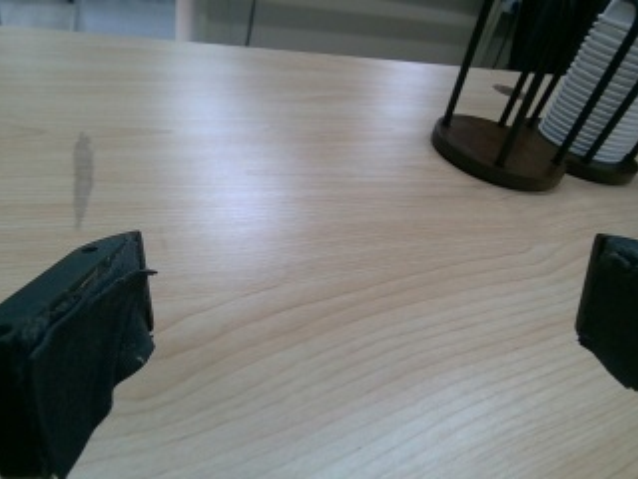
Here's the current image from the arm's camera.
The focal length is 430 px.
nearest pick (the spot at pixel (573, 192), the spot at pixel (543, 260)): The spot at pixel (543, 260).
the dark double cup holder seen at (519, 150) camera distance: 34.7cm.
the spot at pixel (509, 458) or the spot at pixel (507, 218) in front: The spot at pixel (509, 458).
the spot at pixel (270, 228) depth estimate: 22.2cm.
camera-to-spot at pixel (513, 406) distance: 16.6cm.
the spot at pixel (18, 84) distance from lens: 28.9cm.
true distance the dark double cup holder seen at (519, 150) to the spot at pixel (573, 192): 5.2cm.
